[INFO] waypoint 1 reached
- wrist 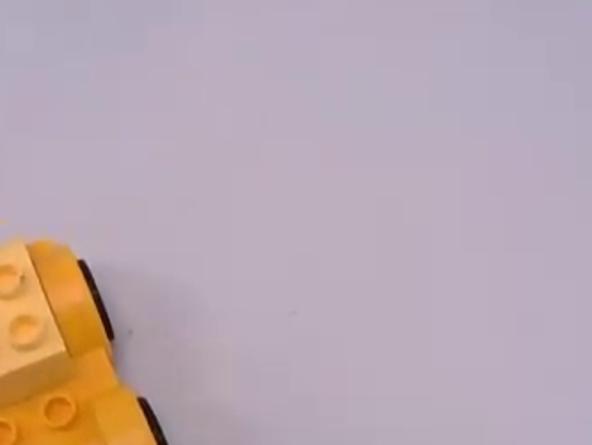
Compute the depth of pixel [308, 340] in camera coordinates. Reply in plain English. That's 219 millimeters.
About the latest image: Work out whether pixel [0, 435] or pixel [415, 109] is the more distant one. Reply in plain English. Pixel [415, 109].
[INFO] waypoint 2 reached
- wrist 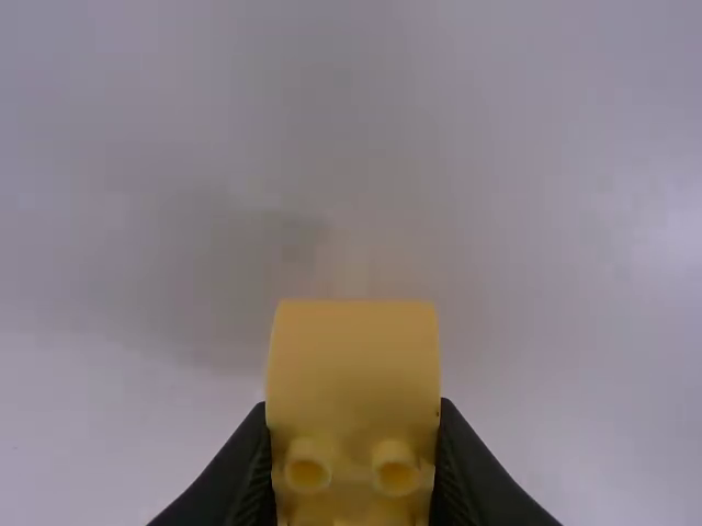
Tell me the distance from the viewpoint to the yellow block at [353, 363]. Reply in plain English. 79 millimeters from the camera.
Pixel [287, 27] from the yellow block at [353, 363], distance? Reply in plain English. My estimate is 65 millimeters.
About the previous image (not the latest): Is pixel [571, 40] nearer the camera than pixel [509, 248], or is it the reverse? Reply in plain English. Pixel [509, 248] is nearer the lens.
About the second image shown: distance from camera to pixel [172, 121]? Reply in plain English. 90 millimeters, roughly.
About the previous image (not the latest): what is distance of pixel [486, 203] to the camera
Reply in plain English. That's 259 millimeters.
